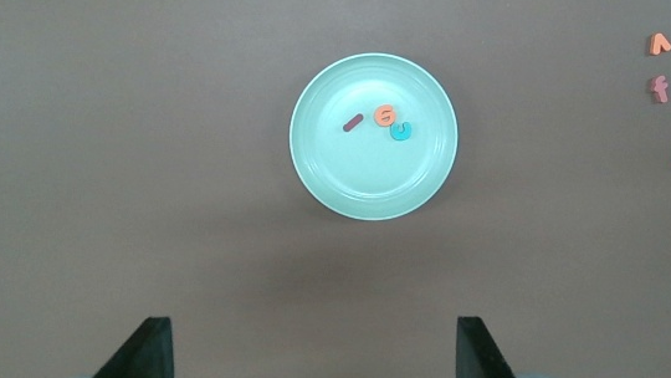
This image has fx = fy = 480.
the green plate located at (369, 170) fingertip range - 42.6 centimeters.
